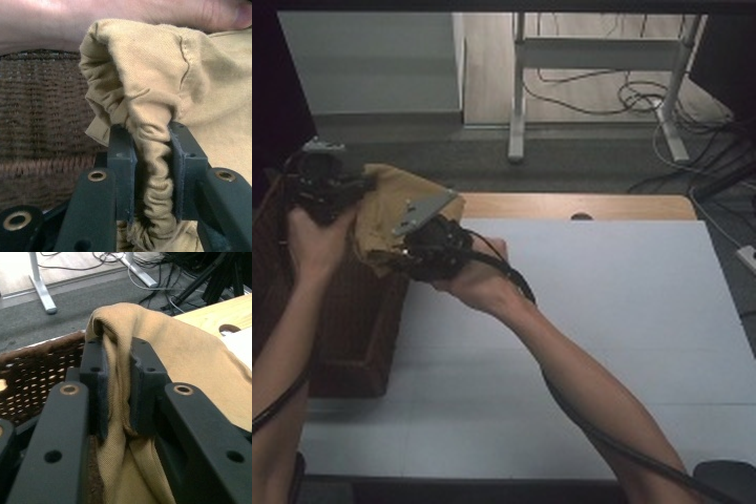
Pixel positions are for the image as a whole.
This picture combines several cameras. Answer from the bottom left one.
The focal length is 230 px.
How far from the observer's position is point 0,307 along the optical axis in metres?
1.374

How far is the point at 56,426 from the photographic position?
58 mm

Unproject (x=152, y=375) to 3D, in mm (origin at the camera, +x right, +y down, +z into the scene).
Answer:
(9, -1, 82)

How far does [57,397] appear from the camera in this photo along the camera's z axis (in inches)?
2.74

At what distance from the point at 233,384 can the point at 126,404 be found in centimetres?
9.2

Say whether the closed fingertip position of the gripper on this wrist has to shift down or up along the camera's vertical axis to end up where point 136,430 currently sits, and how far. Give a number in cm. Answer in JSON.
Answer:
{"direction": "down", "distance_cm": 2.4}

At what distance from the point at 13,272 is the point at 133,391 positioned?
193.9 cm

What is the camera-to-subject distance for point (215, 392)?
0.147 m

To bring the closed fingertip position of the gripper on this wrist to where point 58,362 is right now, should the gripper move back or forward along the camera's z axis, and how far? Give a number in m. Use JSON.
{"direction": "forward", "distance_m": 0.124}

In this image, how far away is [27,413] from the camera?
27.1cm

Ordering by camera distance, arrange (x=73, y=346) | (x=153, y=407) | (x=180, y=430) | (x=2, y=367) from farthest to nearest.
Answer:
(x=73, y=346), (x=2, y=367), (x=153, y=407), (x=180, y=430)

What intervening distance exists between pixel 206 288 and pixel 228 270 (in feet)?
0.580

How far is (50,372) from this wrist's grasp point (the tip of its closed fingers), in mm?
148

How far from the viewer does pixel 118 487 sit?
8.5 cm

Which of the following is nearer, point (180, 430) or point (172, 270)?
point (180, 430)

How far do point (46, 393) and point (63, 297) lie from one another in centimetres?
141.9

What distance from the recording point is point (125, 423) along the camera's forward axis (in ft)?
0.298

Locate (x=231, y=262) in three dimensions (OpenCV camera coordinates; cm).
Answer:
(59.5, -66.2, 137.1)

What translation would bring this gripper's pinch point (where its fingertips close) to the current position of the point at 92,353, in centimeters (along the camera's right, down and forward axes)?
(-0.6, -0.6, -1.3)

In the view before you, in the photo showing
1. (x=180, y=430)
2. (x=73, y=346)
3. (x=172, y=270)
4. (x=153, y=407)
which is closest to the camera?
(x=180, y=430)

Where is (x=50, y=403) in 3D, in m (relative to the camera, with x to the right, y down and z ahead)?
(-0.023, 0.008, 0.067)

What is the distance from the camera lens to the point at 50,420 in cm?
6.0

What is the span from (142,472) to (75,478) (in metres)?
0.047

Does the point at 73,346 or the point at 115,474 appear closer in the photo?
the point at 115,474

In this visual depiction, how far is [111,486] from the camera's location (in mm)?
82

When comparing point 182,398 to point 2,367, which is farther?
point 2,367

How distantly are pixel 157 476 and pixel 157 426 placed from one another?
1.8cm
